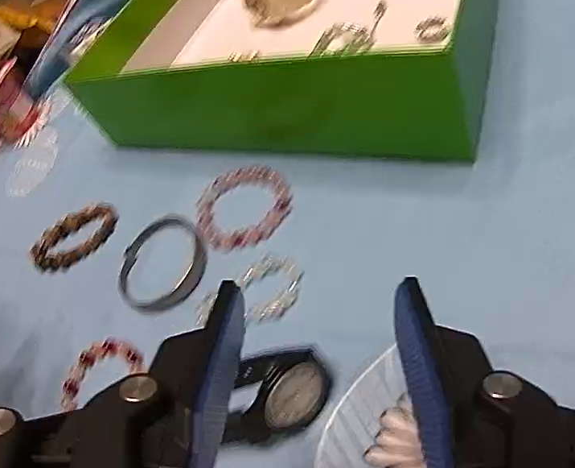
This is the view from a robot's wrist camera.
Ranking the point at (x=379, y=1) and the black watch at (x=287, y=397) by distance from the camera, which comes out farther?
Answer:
the point at (x=379, y=1)
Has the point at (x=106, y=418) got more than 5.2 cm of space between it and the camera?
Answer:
yes
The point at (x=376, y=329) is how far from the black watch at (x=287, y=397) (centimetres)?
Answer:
5.1 cm
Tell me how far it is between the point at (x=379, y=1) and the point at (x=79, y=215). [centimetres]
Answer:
27.9 cm
